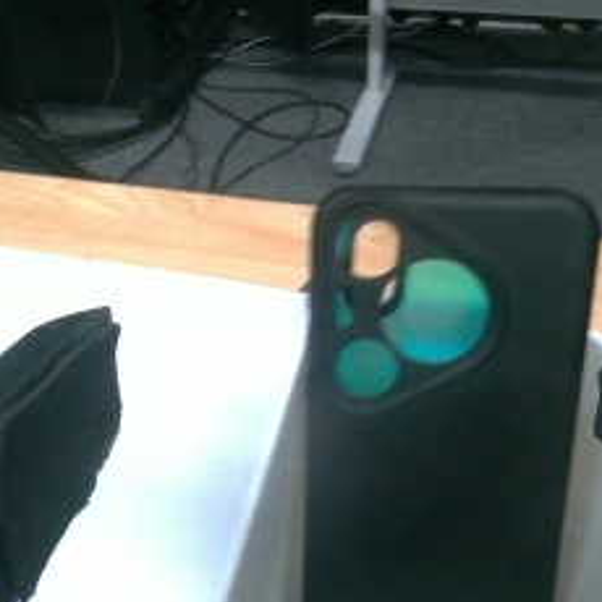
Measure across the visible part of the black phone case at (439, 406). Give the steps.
Actual size: about 7.4 cm
Endpoints: (310, 403), (575, 410)
Size in pixels = sqrt((575 - 310)^2 + (410 - 403)^2) = 265 px
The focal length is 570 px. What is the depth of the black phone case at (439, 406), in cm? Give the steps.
Distance = focal length * actual size / size in pixels = 570 * 7.4 / 265 = 15.9 cm
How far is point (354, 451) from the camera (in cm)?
16.8
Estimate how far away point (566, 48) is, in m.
1.768
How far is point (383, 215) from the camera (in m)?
0.156
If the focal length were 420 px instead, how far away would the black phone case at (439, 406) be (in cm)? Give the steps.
Distance = focal length * actual size / size in pixels = 420 * 7.4 / 265 = 11.7 cm
